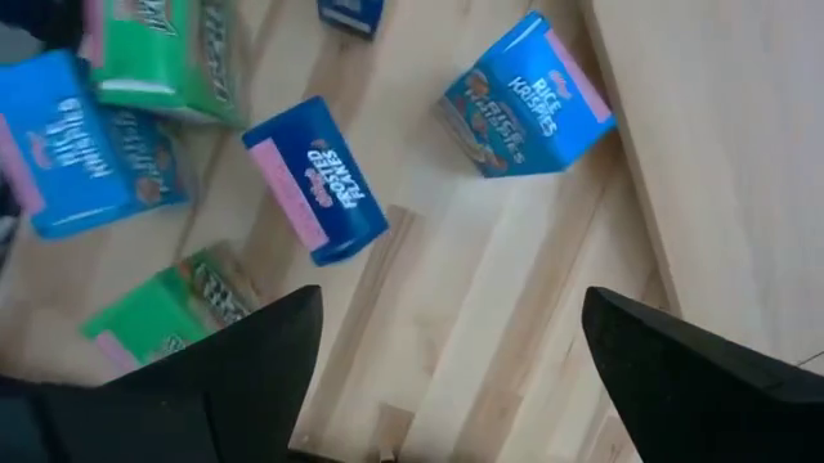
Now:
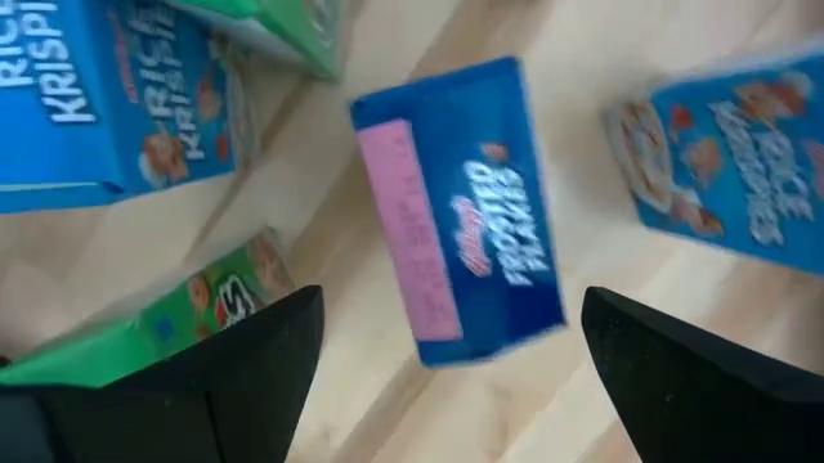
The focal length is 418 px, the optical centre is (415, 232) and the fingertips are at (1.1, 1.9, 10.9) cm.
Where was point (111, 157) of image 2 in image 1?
[123, 191]
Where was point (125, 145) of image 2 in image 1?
[128, 185]
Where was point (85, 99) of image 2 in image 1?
[106, 163]
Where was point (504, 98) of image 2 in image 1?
[318, 115]
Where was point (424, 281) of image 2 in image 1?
[301, 217]
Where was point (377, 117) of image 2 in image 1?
[257, 139]
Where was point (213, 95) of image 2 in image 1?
[164, 153]
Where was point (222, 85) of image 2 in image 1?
[169, 146]
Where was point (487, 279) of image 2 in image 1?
[332, 207]
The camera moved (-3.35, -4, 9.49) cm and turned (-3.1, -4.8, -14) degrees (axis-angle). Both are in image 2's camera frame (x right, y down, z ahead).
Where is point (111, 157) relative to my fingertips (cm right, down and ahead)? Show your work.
Same point in image 1: (123, 191)
Lens distortion: small
With the camera's turn undone = (123, 191) rotated by (3.1, 4.8, 14) degrees = (189, 108)
Disparity in x = 189 - 111 = 78 px
Pixels from centre = 189 - 415 = -226 px
Depth = (focal length * move right - pixels from centre * move ahead) / disparity = (418 * (-3.35) - (-226) * 9.49) / 78 = (-1400.3 - (-2144.74)) / 78 = 744.44 / 78 = 9.5 cm
Right of the camera = (x - centre x) * depth / focal length = (111 - 415) * 9.5 / 418 = -6.9 cm
Down from the camera = (y - centre y) * depth / focal length = (157 - 232) * 9.5 / 418 = -1.7 cm
Offset = (right, down, depth) - fingertips = (-6.9, -1.7, 9.5) - (1.1, 1.9, 10.9) = (-8.0, -3.6, -1.4) cm
Between the fingers? no
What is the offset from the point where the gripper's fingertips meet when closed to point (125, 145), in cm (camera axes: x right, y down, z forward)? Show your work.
Same point in image 1: (128, 185)
Lens distortion: small
With the camera's turn undone = (128, 185) rotated by (3.1, 4.8, 14) degrees = (195, 104)
Disparity in x = 195 - 125 = 70 px
Pixels from centre = 195 - 415 = -220 px
Depth = (focal length * move right - pixels from centre * move ahead) / disparity = (418 * (-3.35) - (-220) * 9.49) / 70 = (-1400.3 - (-2087.8)) / 70 = 687.5 / 70 = 9.8 cm
Right of the camera = (x - centre x) * depth / focal length = (125 - 415) * 9.8 / 418 = -6.8 cm
Down from the camera = (y - centre y) * depth / focal length = (145 - 232) * 9.8 / 418 = -2.0 cm
Offset = (right, down, depth) - fingertips = (-6.8, -2.0, 9.8) - (1.1, 1.9, 10.9) = (-7.9, -3.9, -1.1) cm
Between the fingers? no
